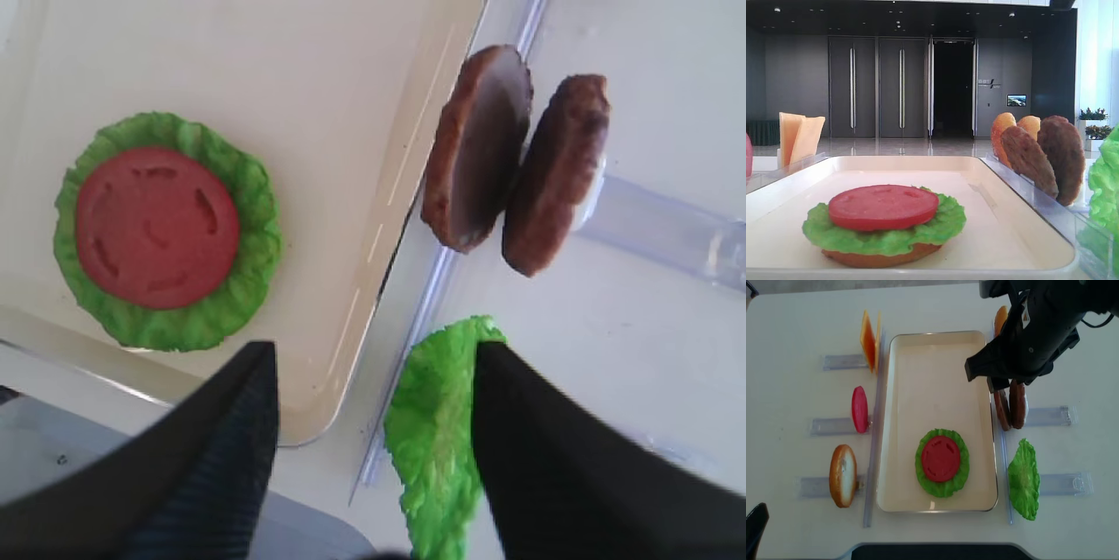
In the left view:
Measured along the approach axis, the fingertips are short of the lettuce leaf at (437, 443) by 12.3 centimeters.
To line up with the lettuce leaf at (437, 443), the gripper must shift right.
